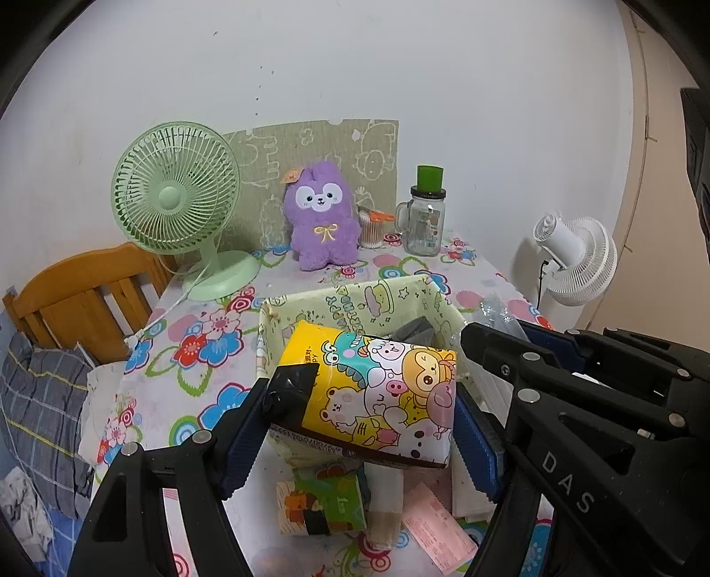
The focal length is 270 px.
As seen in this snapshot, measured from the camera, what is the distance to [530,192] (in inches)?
25.83

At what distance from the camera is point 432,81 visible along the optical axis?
1.442 ft

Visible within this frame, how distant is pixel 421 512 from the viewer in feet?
0.612

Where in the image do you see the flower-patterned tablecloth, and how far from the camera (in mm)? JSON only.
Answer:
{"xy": [186, 355], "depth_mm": 343}

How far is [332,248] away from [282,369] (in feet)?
1.381

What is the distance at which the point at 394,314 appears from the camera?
0.328 m

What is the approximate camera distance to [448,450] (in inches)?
3.40

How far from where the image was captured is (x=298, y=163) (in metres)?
0.513

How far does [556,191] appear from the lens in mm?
666

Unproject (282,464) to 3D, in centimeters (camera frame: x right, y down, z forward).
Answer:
(-7.5, 15.3, 23.3)

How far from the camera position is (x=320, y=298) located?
29.2cm

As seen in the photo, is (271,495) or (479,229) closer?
(271,495)

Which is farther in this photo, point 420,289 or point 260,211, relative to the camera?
point 260,211

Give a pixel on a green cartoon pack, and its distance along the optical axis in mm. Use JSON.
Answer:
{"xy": [323, 506], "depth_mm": 179}

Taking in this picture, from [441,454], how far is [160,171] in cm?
43.1

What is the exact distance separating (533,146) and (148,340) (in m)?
1.037

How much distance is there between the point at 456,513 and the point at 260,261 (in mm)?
561

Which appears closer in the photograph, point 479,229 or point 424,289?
point 424,289

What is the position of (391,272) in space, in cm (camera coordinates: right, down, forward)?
(6.3, -7.1, 50.7)
